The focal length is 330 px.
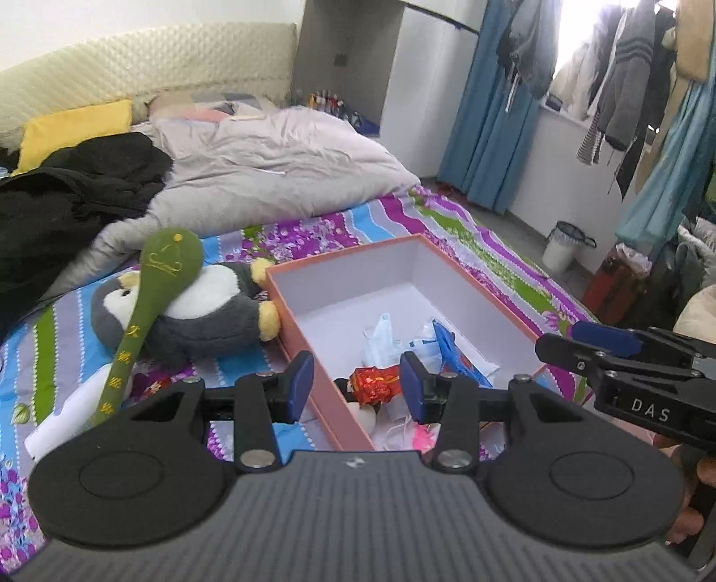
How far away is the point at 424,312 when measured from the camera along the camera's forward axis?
2.087 feet

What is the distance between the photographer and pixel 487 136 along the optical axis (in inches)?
83.14

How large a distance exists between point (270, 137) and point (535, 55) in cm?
115.2

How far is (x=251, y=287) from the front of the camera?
0.51 m

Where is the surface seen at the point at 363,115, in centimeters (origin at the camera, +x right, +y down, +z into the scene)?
(3.0, -106.9, 197.9)

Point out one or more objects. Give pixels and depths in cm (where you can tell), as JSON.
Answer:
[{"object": "yellow pillow", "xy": [72, 130]}, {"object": "grey penguin plush", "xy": [201, 313], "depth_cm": 42.5}, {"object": "green plush mallet", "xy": [151, 291], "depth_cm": 40.3}, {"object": "grey duvet", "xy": [278, 165]}, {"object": "open orange box", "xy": [455, 298], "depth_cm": 59.2}, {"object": "shiny red wrap", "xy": [373, 382], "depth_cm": 40.9}]

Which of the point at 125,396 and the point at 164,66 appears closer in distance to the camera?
the point at 125,396

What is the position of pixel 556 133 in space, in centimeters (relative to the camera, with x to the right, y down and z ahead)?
(134.8, -101.0, 183.7)

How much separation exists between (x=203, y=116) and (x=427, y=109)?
5.041 feet

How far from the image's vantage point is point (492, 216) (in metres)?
2.37

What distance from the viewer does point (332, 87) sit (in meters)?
1.97

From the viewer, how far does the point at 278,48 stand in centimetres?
158.8

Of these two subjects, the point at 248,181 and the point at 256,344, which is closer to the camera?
the point at 256,344

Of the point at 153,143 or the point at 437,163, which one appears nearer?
the point at 153,143

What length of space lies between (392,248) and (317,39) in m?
1.83

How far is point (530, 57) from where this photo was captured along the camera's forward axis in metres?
1.04

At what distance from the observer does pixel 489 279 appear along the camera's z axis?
2.395ft

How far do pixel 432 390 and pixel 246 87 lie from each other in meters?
2.03
